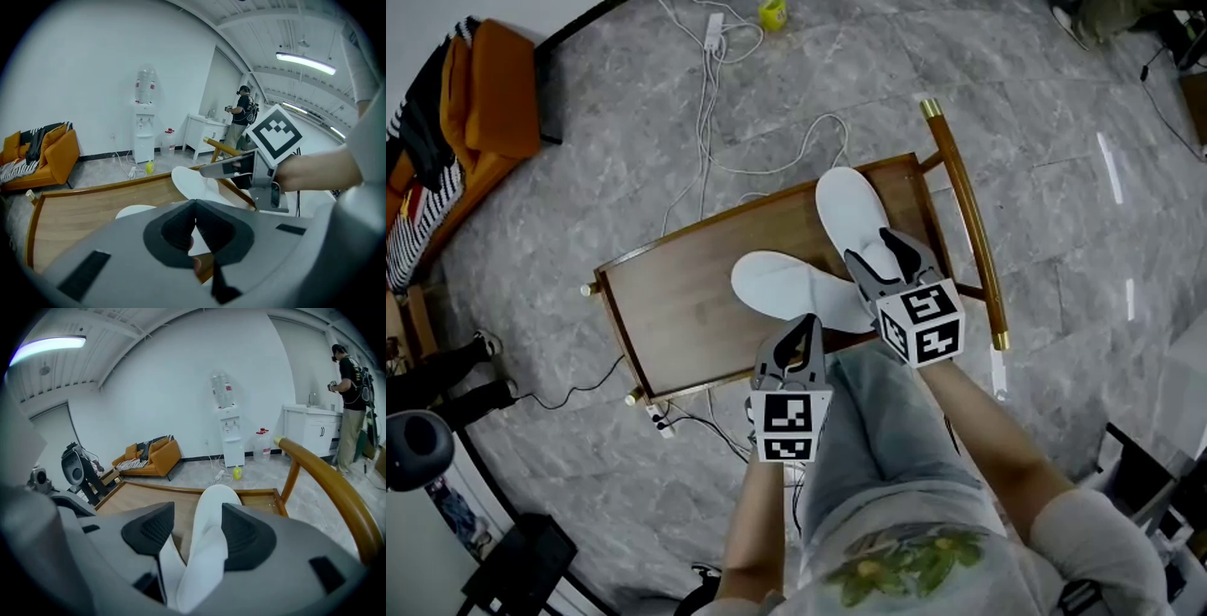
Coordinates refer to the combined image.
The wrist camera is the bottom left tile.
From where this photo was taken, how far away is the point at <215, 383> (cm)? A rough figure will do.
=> 91 centimeters
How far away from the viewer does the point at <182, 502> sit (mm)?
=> 250 millimeters
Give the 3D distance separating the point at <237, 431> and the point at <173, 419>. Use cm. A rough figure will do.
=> 110 centimeters
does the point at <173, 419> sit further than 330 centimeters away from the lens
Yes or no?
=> no
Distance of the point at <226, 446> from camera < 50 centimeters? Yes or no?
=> no
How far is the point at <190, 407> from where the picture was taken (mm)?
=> 1350 millimeters
